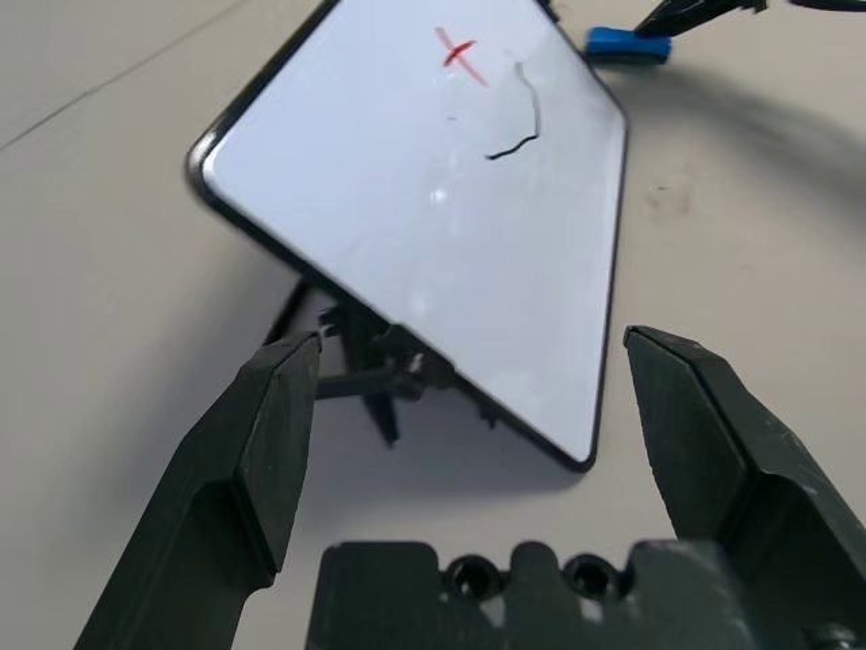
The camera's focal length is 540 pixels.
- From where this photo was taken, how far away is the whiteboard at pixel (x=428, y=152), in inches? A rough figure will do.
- 9 inches.
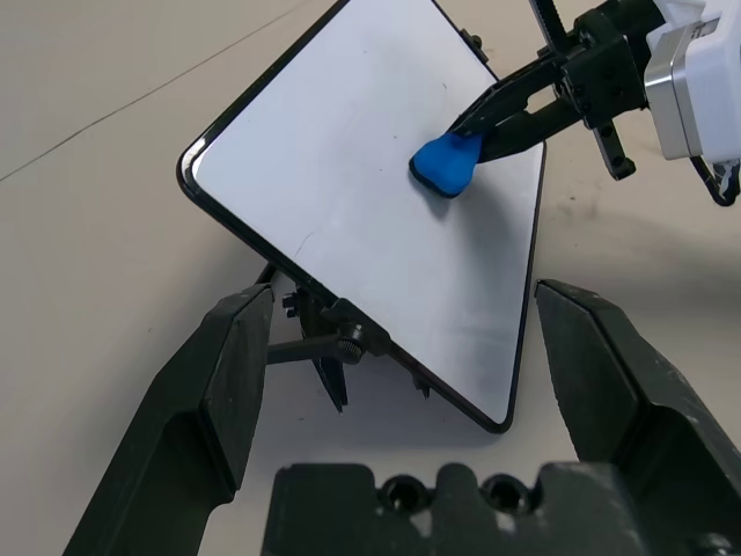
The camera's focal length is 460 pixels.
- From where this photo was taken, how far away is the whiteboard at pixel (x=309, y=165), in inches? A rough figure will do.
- 8 inches.
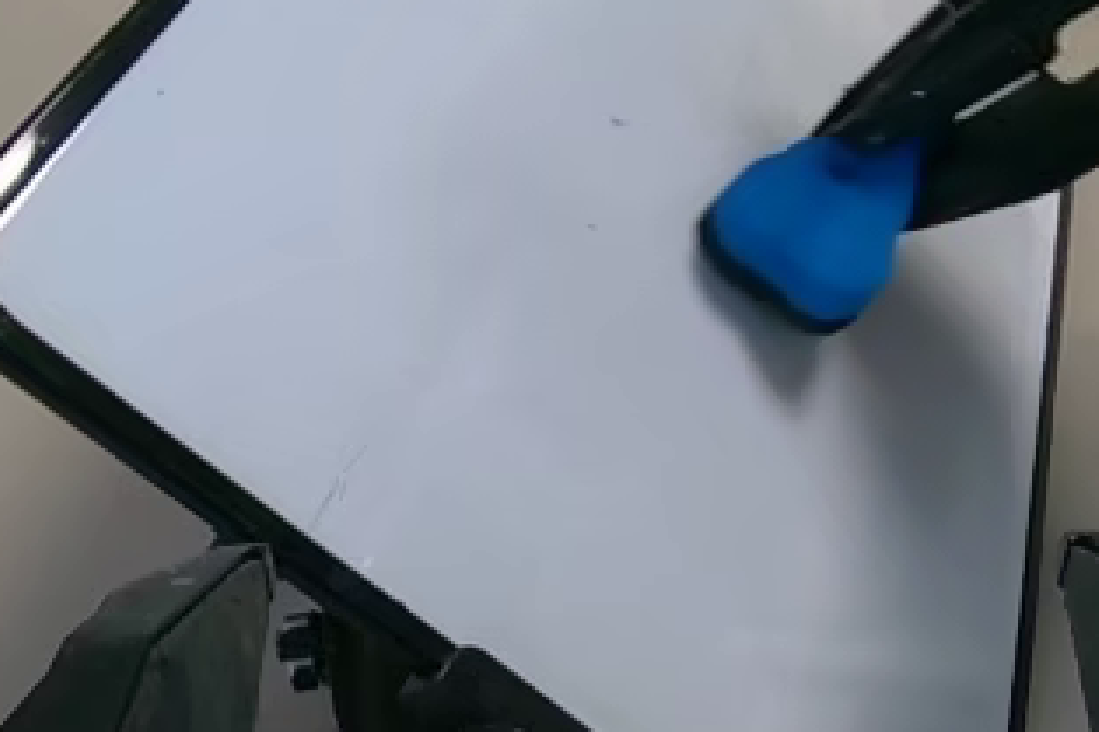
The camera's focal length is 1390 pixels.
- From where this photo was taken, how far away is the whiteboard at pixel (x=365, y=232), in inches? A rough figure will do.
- 8 inches.
